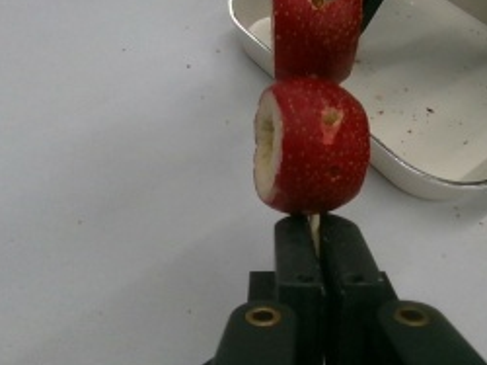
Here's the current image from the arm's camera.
> Drag the metal tray @ (476, 82) horizontally toward the nearest side edge of the frame. Which of its sides is at the front, right or left?
right
> Suppose the picture is rotated 270 degrees counterclockwise. Is the metal tray @ (476, 82) then in the bottom or top half?
bottom
